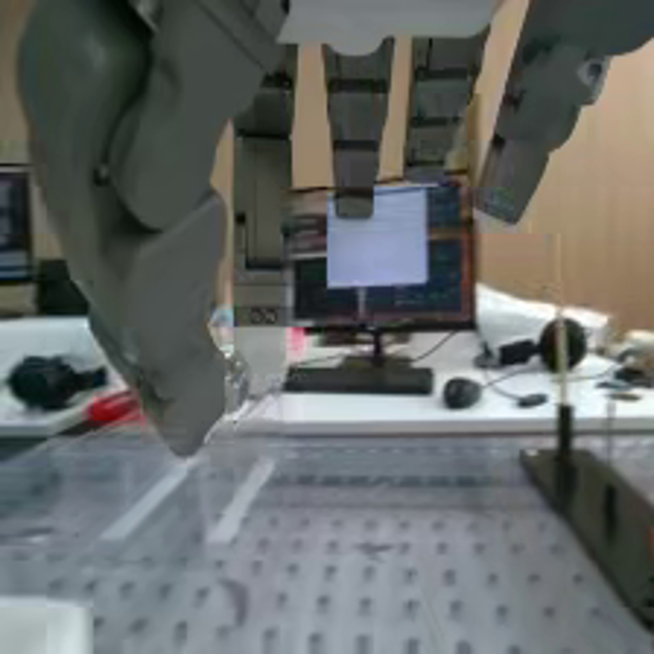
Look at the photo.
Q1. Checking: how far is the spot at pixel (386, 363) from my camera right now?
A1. Roughly 1078 mm.

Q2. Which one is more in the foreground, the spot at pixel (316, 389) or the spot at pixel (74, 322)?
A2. The spot at pixel (316, 389) is in front.

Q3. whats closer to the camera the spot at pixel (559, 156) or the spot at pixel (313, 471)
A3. It looks like the spot at pixel (313, 471) is nearer.

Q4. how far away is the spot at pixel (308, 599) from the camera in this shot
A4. Approximately 233 mm.

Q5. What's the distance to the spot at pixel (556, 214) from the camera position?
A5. 2387 mm or so.

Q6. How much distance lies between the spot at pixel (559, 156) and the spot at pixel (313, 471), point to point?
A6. approx 2577 mm

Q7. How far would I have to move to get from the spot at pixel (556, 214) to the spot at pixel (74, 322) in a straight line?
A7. 2481 mm

